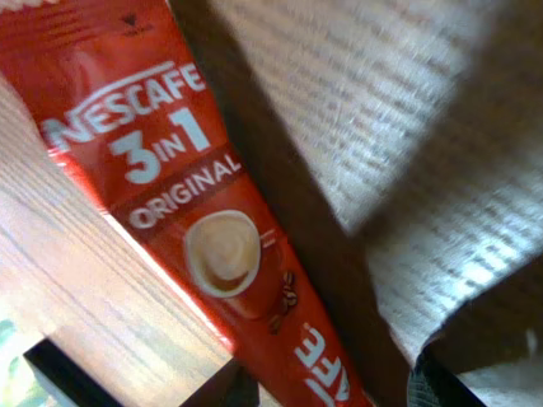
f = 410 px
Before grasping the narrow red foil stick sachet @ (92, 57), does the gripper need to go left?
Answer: Yes.
